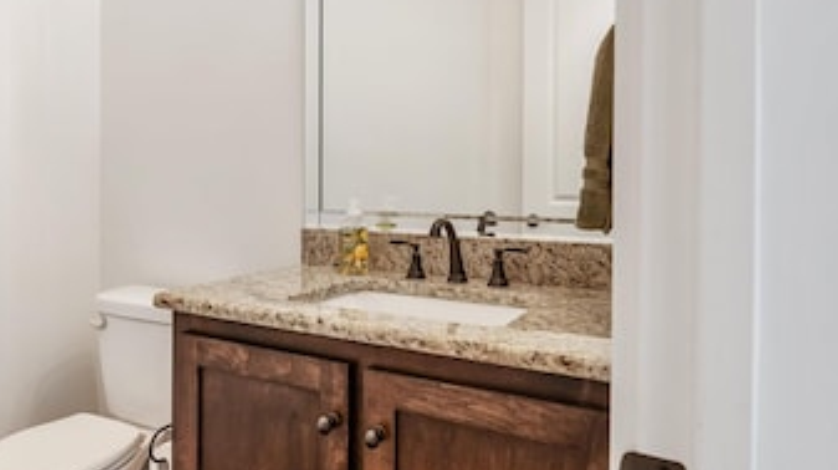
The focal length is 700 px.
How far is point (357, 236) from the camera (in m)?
1.879
